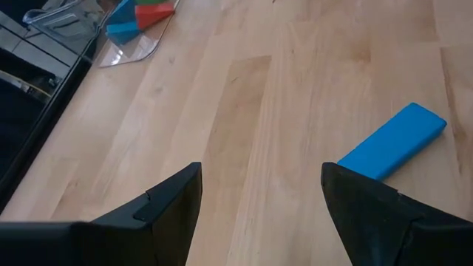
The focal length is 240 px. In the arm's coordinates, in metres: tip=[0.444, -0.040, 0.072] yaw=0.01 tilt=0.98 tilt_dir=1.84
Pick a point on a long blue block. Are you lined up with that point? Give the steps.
Long blue block: pixel (412, 128)
Where the gripper would land if it went straight down: (292, 218)
Error right in the image: about 0.087 m
Error up in the image: about 0.044 m
Image right, in the arm's axes = (cos(yaw), sin(yaw)) = (cos(0.01), sin(0.01)) = (1.000, 0.010)
Image up, in the arm's axes = (-sin(yaw), cos(yaw)) = (-0.010, 1.000)
Move = error right * image right + error up * image up = 0.087 * (1.000, 0.010) + 0.044 * (-0.010, 1.000) = (0.087, 0.045) m
Target = tip + move = (0.444, -0.040) + (0.087, 0.045) = (0.531, 0.005) m
Length of the move = sqrt(0.087^2 + 0.045^2) = 0.098 m
Lined up (within 0.02 m)? 0.098 >= 0.02, so no
